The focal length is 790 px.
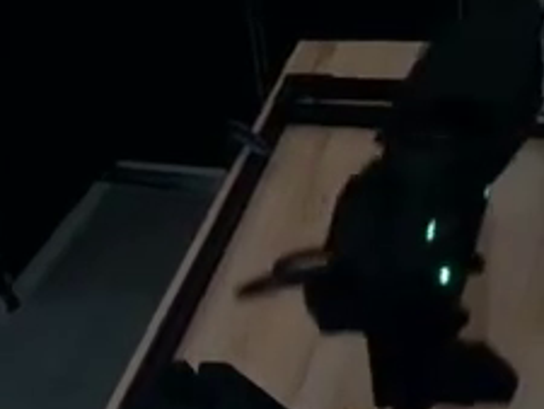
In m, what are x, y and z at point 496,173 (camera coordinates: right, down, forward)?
(0.137, -0.018, 0.524)

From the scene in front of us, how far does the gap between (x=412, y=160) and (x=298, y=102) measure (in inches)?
22.17

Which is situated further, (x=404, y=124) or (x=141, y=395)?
(x=141, y=395)

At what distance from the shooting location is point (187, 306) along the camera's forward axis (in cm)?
80.2

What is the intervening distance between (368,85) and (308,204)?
8.40 inches

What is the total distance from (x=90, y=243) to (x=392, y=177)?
1.83m

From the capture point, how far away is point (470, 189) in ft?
1.65

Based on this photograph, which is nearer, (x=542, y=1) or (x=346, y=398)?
(x=542, y=1)

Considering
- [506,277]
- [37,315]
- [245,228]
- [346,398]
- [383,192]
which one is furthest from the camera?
[37,315]

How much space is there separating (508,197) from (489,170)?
1.230ft

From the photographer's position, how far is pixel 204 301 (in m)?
0.81

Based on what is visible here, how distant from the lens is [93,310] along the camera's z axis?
2005 mm

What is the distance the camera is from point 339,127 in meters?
1.00

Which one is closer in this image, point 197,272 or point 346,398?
point 346,398

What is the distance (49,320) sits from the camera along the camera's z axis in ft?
6.54

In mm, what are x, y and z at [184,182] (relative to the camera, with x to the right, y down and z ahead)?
(-267, -63, 2348)

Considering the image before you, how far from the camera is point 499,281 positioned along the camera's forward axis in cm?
78.9

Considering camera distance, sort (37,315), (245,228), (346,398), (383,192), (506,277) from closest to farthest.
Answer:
(383,192) → (346,398) → (506,277) → (245,228) → (37,315)

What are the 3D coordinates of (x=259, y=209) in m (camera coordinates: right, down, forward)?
(-0.017, 0.007, 0.909)

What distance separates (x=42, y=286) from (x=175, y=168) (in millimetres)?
548

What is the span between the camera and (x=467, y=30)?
0.53 metres

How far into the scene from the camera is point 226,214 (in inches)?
35.46

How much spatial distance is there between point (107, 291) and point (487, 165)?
166.6 centimetres
